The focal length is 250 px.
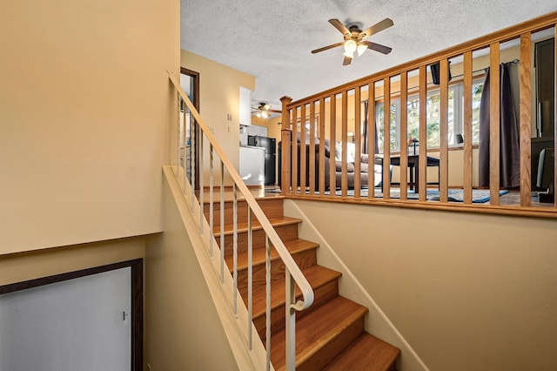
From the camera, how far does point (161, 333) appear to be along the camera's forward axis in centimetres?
190

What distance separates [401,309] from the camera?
170cm

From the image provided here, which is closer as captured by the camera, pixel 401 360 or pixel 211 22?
pixel 401 360

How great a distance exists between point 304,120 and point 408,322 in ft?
6.08

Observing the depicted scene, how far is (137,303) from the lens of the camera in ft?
7.04

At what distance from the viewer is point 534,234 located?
1224mm

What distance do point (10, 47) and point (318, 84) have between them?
470cm

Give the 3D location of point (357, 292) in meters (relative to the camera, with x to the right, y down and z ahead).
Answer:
(0.61, 0.83, 1.93)

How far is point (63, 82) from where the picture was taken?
147 cm

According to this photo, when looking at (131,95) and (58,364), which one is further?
(58,364)

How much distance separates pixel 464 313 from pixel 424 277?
26 centimetres

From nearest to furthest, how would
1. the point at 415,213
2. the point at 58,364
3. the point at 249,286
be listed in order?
1. the point at 249,286
2. the point at 415,213
3. the point at 58,364

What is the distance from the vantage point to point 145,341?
215 cm

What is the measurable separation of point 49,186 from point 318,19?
3.23 m

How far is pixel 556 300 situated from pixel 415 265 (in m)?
0.62

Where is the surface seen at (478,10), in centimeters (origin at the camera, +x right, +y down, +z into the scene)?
(234, -205, 290)

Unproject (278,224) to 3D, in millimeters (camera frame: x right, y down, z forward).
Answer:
(-4, 342, 2191)

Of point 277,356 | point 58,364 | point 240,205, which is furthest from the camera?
point 58,364

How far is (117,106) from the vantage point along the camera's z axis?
5.44 feet

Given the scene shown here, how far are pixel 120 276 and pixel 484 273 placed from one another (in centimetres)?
289

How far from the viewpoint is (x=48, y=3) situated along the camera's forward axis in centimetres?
143

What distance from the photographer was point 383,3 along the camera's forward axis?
2.80 m
